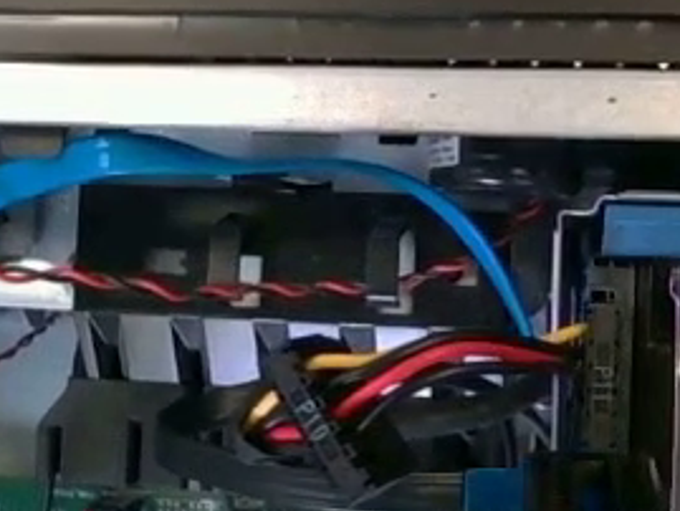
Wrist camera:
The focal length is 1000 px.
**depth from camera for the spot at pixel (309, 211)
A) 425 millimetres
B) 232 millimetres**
B

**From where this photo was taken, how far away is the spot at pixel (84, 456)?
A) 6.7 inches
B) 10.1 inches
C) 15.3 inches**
B

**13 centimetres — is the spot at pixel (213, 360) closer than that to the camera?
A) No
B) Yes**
A

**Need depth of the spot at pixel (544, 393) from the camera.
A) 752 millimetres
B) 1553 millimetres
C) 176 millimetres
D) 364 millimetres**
C

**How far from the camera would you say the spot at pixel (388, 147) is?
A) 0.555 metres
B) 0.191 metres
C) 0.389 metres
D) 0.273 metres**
B

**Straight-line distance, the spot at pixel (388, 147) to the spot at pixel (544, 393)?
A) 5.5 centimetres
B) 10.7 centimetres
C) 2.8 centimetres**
A

